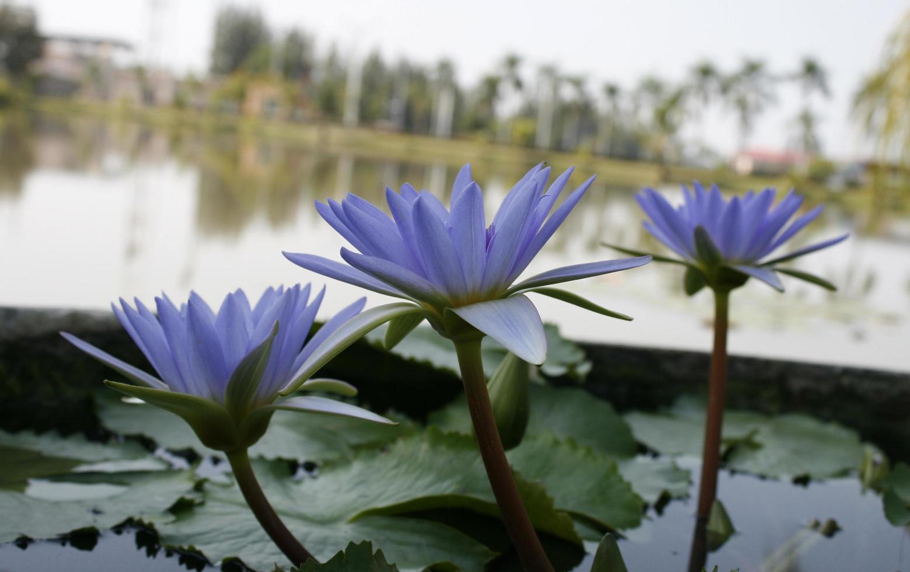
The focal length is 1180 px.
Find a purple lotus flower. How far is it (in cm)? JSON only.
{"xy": [462, 255], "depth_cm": 39.7}
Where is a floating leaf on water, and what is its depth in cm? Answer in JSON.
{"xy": [367, 508], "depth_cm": 50.5}
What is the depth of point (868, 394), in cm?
71.1
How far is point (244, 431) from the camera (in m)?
0.415
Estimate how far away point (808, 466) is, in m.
0.638
